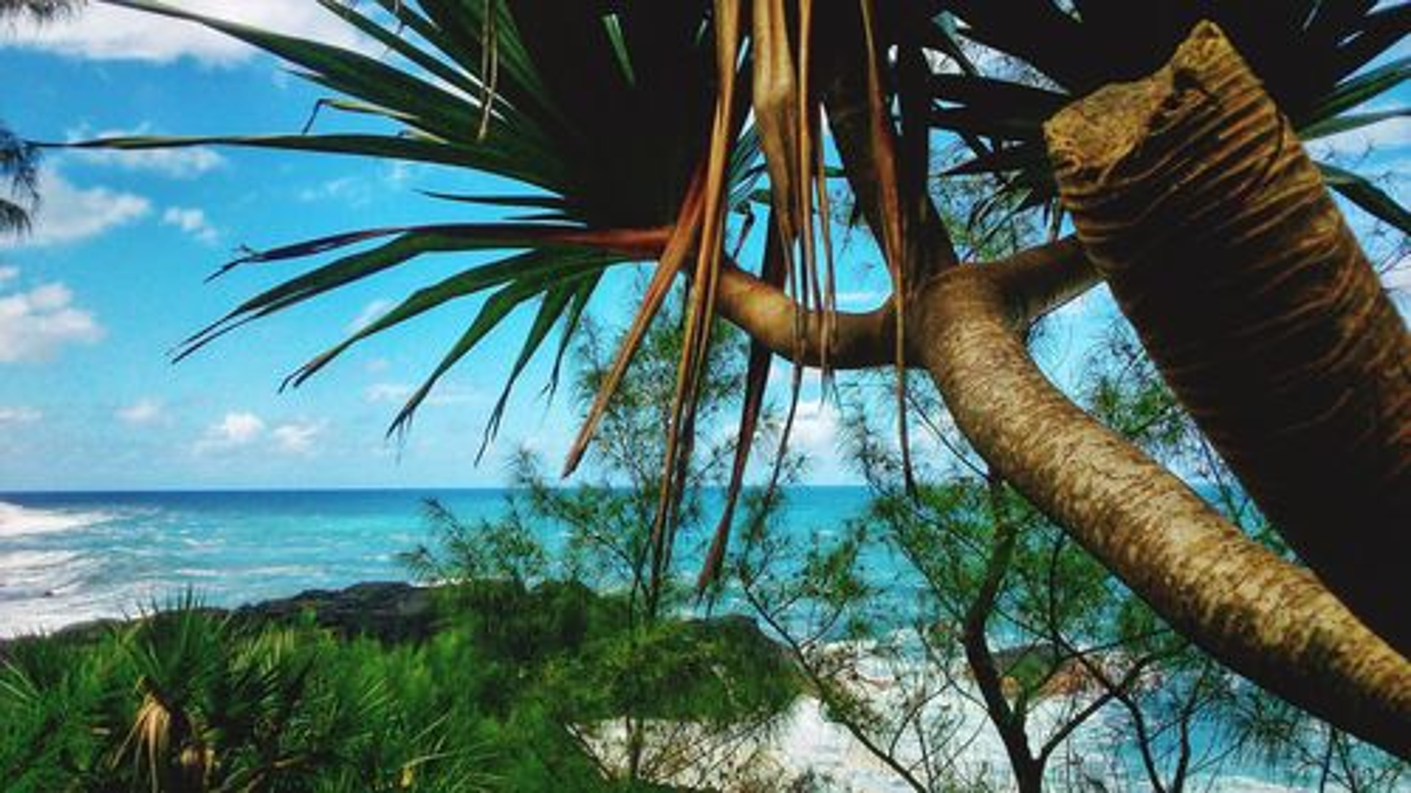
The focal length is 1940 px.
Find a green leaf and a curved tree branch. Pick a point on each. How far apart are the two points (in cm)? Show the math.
Green leaf: at (467, 286), depth ≈ 403.1 cm
Curved tree branch: at (808, 345), depth ≈ 343.7 cm
Gap in the image plane ≈ 69.3 cm
Depth gap = 403.1 − 343.7 = 59.4 cm
Total distance = √(gap in the image plane² + depth gap²) = √(69.3² + 59.4²) = 91.3 cm
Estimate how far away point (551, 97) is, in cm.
416.5
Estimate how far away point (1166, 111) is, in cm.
216.8
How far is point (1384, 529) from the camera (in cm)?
217.7
